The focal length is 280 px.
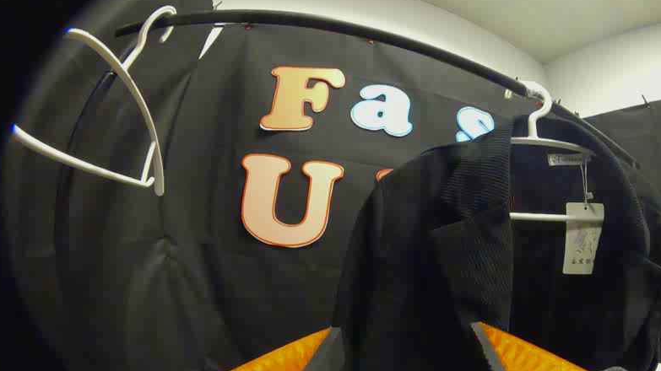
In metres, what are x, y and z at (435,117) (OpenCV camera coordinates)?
(0.387, -0.305, 0.954)

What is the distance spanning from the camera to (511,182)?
0.245 m

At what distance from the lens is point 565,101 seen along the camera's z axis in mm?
1609

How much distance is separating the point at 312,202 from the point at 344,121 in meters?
0.335

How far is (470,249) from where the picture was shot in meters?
0.211

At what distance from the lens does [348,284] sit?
0.270m

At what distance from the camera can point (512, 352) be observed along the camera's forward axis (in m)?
0.079

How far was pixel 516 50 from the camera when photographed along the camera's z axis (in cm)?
183.9

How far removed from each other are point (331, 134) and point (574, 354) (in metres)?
0.881

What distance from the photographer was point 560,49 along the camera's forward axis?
5.305ft

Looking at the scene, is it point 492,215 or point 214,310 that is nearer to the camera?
point 492,215

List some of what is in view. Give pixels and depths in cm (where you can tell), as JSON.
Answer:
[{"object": "black ribbed jacket", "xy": [450, 237], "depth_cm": 22.4}, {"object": "black rail", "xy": [339, 24], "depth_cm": 21.5}, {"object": "paper tag", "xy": [583, 239], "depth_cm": 18.4}, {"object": "empty white hanger", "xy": [120, 111]}]

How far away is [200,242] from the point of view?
775 mm

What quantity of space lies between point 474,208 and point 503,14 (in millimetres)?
2624

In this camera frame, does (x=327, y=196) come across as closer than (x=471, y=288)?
No

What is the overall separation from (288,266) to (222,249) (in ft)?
0.719

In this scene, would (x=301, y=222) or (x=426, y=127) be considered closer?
(x=301, y=222)

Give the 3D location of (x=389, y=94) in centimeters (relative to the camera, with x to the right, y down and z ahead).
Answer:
(20.9, -40.5, 97.5)
